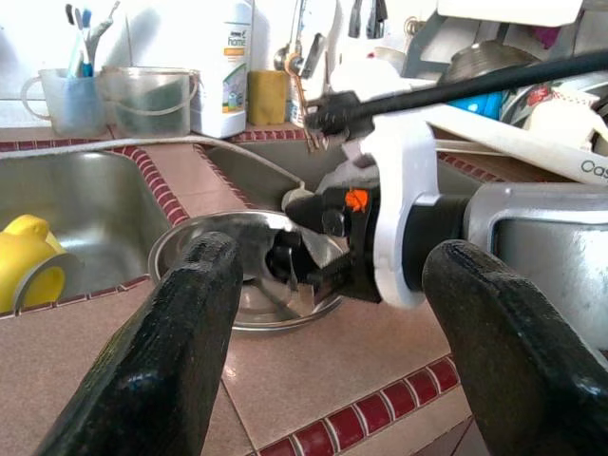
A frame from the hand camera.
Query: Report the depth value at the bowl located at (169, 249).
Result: 28.8 centimeters.
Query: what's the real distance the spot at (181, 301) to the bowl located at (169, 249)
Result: 23.4 centimeters.
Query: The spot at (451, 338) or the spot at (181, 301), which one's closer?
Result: The spot at (181, 301).
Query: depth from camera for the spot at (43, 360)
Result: 21.3 centimeters.
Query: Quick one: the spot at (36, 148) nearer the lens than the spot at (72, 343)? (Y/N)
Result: N.
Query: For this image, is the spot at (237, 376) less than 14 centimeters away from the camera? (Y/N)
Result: N.
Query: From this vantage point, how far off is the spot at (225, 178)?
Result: 47.1 centimeters.
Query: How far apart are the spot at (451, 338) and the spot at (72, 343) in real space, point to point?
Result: 22.4 centimeters.
